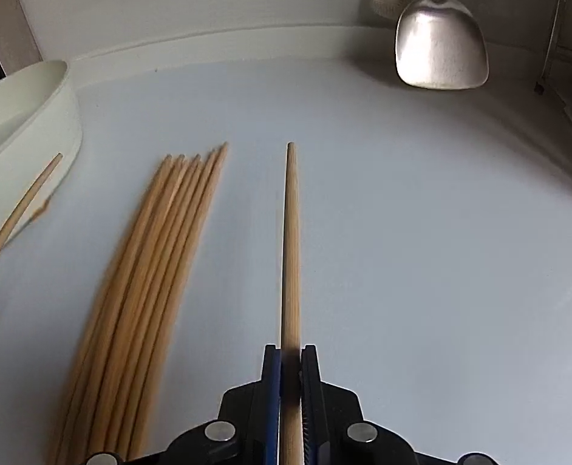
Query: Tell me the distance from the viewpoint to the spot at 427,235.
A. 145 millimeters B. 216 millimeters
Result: B
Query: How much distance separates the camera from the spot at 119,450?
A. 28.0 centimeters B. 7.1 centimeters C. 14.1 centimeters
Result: C
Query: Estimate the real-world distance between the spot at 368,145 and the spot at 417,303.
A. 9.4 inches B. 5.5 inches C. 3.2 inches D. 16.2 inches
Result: B
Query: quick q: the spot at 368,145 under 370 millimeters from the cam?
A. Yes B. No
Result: A
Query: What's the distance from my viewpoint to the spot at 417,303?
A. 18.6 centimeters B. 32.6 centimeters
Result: A
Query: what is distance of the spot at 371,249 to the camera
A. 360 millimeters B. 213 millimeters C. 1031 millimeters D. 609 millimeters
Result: B
